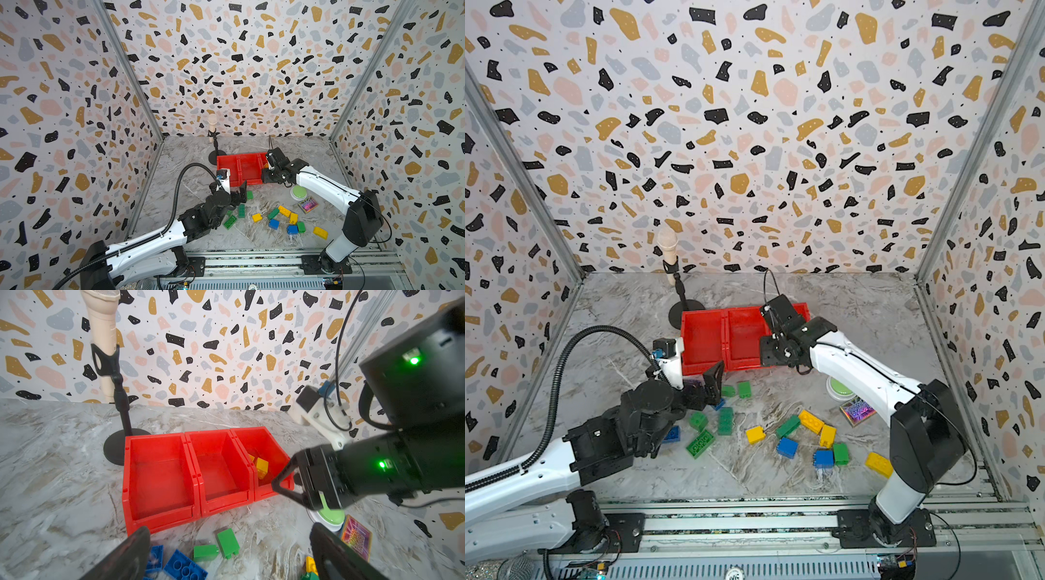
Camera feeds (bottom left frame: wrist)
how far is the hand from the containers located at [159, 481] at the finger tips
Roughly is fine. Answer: It's 32 cm.
